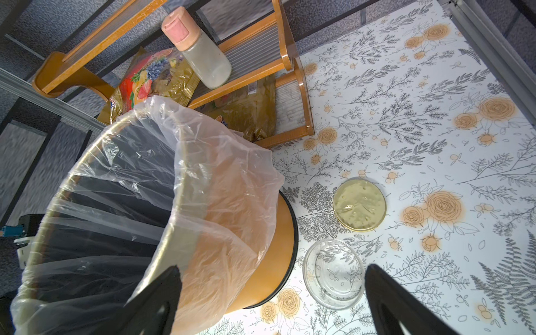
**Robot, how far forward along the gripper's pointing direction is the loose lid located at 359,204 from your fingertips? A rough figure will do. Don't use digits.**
twenty centimetres

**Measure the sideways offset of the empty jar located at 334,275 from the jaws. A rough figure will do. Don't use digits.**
right: ten centimetres

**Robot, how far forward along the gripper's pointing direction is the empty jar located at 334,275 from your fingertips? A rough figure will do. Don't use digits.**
fourteen centimetres

